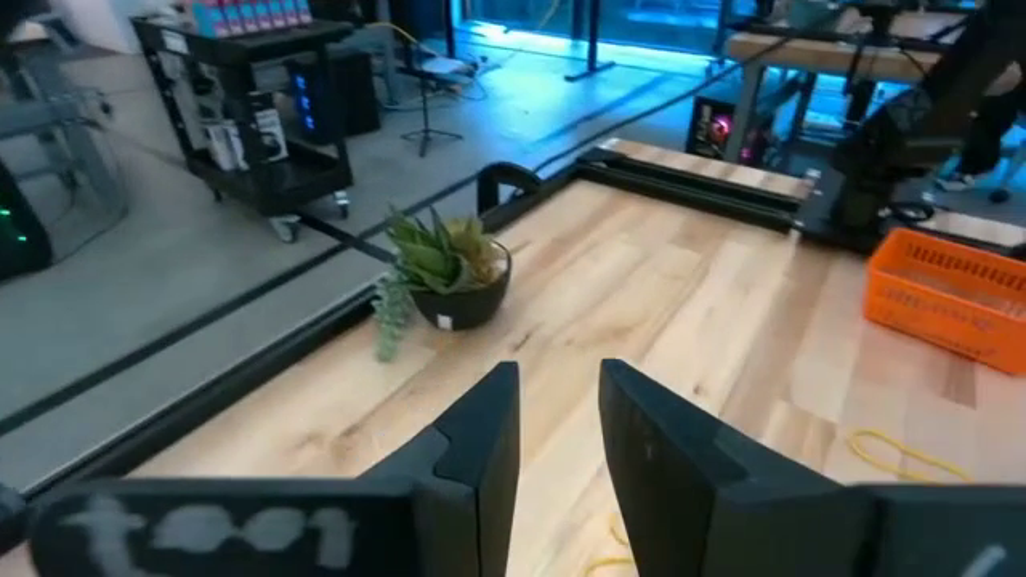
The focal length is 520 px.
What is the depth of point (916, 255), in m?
0.538
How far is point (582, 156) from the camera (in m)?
0.812
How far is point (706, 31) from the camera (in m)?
4.443
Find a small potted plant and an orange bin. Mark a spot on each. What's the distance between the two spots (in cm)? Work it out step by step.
Small potted plant: at (446, 279), depth ≈ 44.1 cm
Orange bin: at (927, 298), depth ≈ 45.7 cm
Gap in the image plane ≈ 42.4 cm
Depth gap = 45.7 - 44.1 = 1.6 cm
Total distance = √(gap in the image plane² + depth gap²) = √(42.4² + 1.6²) = 42.4 cm
